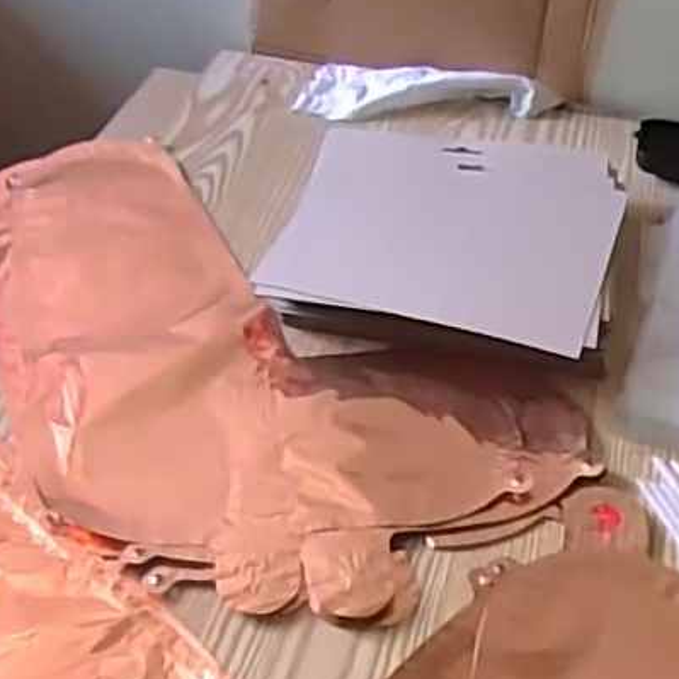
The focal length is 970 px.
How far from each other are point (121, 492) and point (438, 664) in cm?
18.5

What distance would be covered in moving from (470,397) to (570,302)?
84mm

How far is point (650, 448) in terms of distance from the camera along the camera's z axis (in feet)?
1.710

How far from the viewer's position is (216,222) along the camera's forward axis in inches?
26.88

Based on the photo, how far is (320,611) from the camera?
452 mm

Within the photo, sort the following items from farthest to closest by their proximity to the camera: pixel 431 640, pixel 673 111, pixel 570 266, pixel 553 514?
1. pixel 673 111
2. pixel 570 266
3. pixel 553 514
4. pixel 431 640

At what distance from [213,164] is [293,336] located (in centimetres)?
20.9

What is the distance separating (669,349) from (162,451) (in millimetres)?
299

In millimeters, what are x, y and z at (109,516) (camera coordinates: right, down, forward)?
(-117, 89, 495)

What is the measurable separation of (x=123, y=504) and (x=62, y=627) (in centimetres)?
7.2

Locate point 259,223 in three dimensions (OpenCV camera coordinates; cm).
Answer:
(-5.7, -8.2, 68.3)

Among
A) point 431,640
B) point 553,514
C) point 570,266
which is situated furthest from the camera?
point 570,266

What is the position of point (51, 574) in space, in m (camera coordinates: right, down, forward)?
(-0.138, 0.113, 0.471)

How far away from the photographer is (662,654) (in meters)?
0.435

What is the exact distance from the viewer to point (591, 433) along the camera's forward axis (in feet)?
1.720

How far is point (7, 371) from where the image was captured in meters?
0.574

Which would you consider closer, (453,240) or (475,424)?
(475,424)

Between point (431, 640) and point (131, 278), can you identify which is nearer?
point (431, 640)

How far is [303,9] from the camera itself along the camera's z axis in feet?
2.670

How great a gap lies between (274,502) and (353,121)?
38.4cm

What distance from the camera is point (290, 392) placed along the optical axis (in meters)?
0.560

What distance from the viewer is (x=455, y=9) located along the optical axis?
0.769 m
